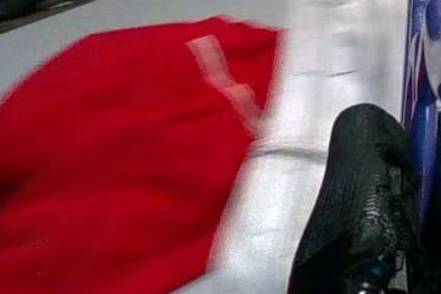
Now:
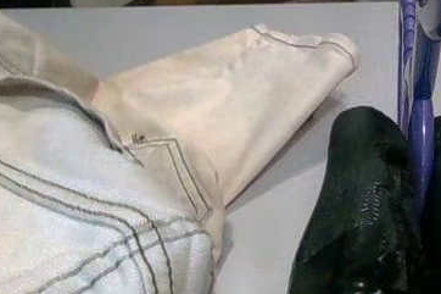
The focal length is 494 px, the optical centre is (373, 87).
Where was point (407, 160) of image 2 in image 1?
on the gripper
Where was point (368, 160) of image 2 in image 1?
on the gripper
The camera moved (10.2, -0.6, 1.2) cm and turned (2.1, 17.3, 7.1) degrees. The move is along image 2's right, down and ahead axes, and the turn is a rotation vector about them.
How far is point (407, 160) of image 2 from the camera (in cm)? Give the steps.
In image 1: it moves with the camera, so can't triangulate
Estimated depth: about 7.8 cm
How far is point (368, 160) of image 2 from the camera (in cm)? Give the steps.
In image 1: it moves with the camera, so can't triangulate
Estimated depth: about 7.5 cm
